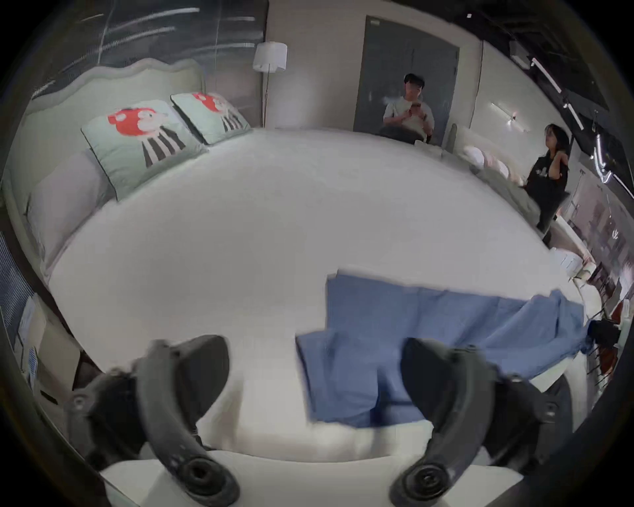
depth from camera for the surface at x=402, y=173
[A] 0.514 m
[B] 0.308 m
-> [A] 0.514 m
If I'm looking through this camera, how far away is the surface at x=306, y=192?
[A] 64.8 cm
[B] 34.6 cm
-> [B] 34.6 cm
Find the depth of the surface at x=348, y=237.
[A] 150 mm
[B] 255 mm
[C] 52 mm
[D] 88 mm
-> [B] 255 mm
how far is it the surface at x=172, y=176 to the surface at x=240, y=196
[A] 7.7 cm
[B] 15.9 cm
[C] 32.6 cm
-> [C] 32.6 cm
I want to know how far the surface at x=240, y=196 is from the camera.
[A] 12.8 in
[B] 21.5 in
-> [A] 12.8 in
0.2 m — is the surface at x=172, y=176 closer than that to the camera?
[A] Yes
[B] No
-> [B] No
